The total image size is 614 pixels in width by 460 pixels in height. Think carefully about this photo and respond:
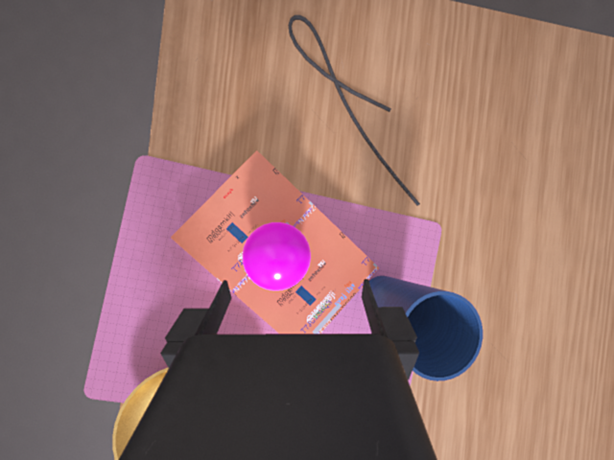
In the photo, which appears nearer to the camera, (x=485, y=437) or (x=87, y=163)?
(x=485, y=437)

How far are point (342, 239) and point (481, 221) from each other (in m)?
0.217

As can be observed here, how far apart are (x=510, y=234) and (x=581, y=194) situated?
0.133m

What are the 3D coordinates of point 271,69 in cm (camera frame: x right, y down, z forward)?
(-4.6, -20.9, 28.2)

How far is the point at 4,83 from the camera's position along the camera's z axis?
941 millimetres

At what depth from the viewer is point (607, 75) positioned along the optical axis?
13.03 inches

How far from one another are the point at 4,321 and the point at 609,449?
1893 millimetres

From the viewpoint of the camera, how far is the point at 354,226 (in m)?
0.291

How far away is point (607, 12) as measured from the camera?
48.64 inches

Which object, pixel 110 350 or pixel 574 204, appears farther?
pixel 574 204

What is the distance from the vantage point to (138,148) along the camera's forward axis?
0.996 meters

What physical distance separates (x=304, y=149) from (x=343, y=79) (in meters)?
0.110

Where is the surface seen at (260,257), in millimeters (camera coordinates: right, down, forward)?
(-39, 23, 184)

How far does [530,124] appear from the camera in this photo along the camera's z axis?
319mm

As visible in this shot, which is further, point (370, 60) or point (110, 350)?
point (370, 60)

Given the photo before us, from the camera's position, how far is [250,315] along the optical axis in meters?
0.279

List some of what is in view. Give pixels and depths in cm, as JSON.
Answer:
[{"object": "cup", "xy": [435, 326], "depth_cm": 22.9}, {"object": "book", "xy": [257, 207], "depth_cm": 24.6}, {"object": "ball", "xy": [276, 256], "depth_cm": 18.2}]

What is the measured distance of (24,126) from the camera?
950mm
